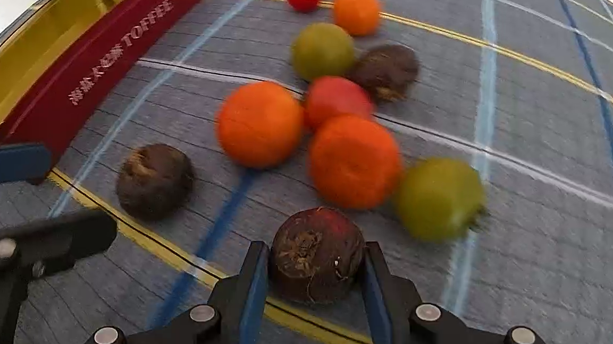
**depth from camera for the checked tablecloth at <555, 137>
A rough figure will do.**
Approximately 16 cm.

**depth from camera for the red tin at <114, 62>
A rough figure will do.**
Approximately 20 cm.

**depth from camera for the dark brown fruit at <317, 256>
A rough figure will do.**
Approximately 10 cm.

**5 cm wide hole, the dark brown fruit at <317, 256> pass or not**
Yes.

